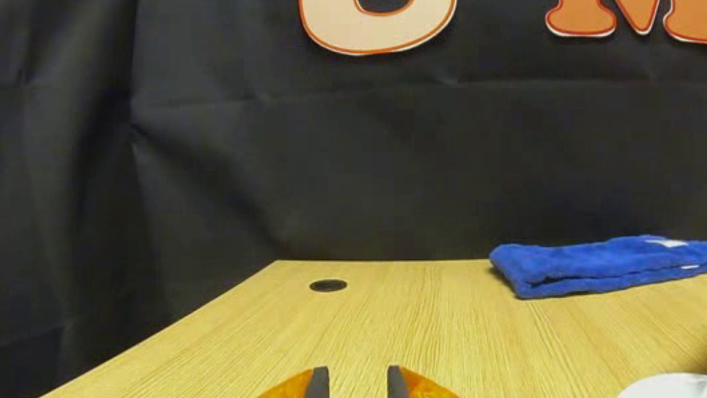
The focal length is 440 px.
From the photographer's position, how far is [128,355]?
373 millimetres

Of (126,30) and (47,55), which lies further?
(126,30)

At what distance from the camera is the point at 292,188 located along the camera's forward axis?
73.4 cm

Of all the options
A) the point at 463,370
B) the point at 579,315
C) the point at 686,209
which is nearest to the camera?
the point at 463,370

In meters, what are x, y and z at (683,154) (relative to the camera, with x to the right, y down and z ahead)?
(0.547, -0.080, 0.550)

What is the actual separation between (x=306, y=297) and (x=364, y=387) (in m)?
0.26

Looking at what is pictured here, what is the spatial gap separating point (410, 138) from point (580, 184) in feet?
0.96

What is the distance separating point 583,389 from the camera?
283 millimetres

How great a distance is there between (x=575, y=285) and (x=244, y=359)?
42.1cm

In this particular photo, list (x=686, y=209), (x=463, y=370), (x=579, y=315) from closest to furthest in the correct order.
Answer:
(x=463, y=370) → (x=579, y=315) → (x=686, y=209)

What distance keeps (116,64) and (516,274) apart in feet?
2.50

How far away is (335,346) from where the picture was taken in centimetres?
41.9

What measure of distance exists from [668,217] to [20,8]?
110.4 centimetres

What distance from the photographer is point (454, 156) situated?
66.2 centimetres

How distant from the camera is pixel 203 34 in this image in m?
0.70

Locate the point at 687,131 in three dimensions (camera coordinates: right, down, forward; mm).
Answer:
(553, -122, 539)

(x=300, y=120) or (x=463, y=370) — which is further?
(x=300, y=120)

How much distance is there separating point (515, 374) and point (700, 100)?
594 mm

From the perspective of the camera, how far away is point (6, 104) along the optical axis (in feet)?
1.45

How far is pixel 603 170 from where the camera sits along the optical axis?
60.1 centimetres

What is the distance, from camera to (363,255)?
73.6cm

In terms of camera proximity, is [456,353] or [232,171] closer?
[456,353]

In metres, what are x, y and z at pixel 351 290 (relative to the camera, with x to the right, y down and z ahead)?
(-0.003, 0.151, 0.606)
